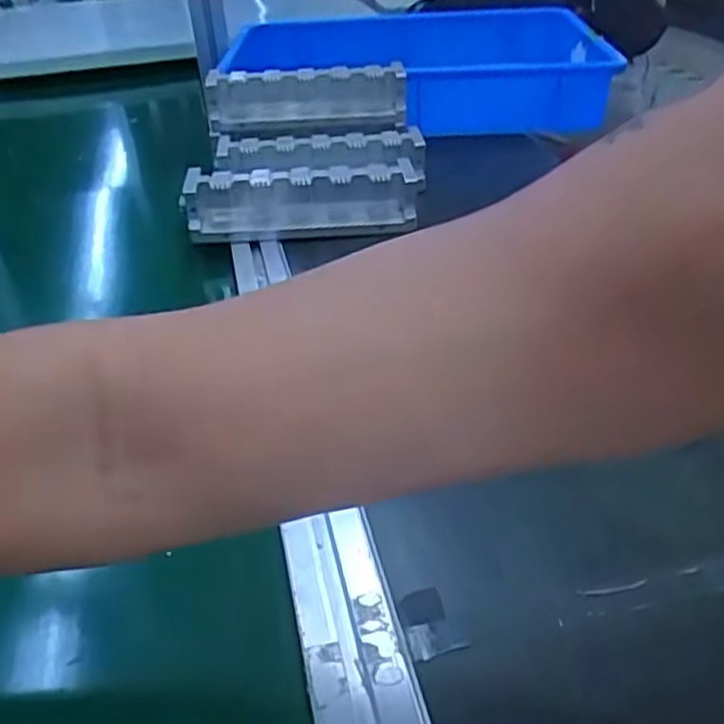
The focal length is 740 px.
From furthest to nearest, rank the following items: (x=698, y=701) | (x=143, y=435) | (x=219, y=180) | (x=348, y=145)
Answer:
1. (x=348, y=145)
2. (x=219, y=180)
3. (x=698, y=701)
4. (x=143, y=435)

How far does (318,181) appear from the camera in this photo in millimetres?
610

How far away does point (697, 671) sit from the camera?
0.958 feet

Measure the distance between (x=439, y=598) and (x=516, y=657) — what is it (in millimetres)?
40

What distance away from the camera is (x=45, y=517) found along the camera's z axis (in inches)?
9.36

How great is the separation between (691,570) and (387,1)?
1.671 meters

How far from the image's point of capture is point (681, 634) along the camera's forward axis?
0.305 meters

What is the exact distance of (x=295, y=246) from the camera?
24.33 inches

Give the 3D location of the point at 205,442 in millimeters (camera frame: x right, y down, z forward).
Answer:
(-45, 23, 215)

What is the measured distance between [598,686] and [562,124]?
66.1 cm

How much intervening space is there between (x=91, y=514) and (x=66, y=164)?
1035 millimetres

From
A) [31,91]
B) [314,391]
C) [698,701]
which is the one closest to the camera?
[314,391]

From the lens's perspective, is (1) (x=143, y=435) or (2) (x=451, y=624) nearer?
(1) (x=143, y=435)

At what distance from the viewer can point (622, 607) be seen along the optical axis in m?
0.316

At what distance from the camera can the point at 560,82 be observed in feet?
2.570

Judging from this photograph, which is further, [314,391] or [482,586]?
[482,586]

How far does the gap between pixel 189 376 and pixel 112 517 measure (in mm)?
60

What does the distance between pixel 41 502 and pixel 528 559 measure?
205mm

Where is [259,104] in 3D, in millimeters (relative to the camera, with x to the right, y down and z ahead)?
(-102, -255, 734)

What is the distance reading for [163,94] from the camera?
4.027ft

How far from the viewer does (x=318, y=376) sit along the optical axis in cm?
19.8

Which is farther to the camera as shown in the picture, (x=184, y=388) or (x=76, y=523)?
(x=76, y=523)

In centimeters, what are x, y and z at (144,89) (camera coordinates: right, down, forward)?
(-35.7, -44.8, 121.6)
